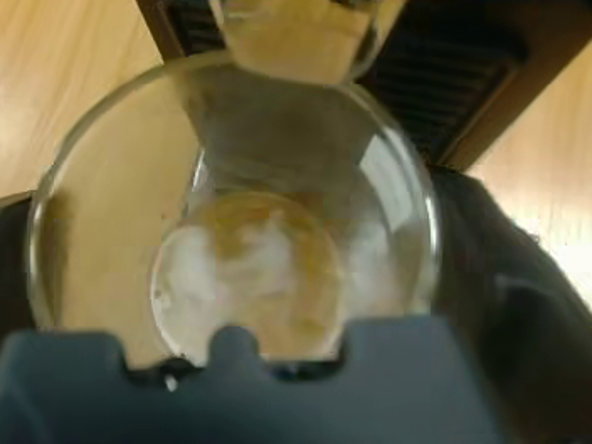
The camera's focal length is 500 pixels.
<question>From where the camera stands, is the point at (x=194, y=49) or the point at (x=10, y=130) closer?</question>
<answer>the point at (x=194, y=49)</answer>
<question>Of the point at (x=31, y=180) and the point at (x=194, y=2), is the latter farther from the camera? Yes or no?</question>
<answer>no</answer>
<question>does the point at (x=362, y=419) exceed 3 cm in distance from the camera
Yes or no?</question>
<answer>yes</answer>
<question>The point at (x=226, y=429) or the point at (x=155, y=54): which one is farther away from the camera?</question>
<answer>the point at (x=155, y=54)</answer>
<question>How much is the distance from the point at (x=194, y=2) to the point at (x=155, y=54)?</question>
<answer>14.4 cm</answer>
<question>Measure the point at (x=362, y=419) to the point at (x=194, y=49), straight line.</question>
<answer>8.8 cm</answer>
